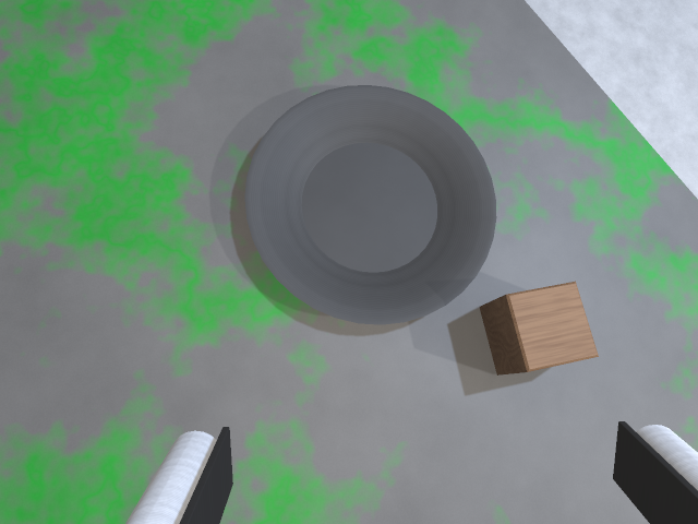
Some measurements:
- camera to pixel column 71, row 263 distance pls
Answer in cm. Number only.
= 30.9
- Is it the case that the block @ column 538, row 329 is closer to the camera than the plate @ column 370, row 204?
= Yes
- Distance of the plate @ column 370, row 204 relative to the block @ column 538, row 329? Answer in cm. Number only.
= 12.8
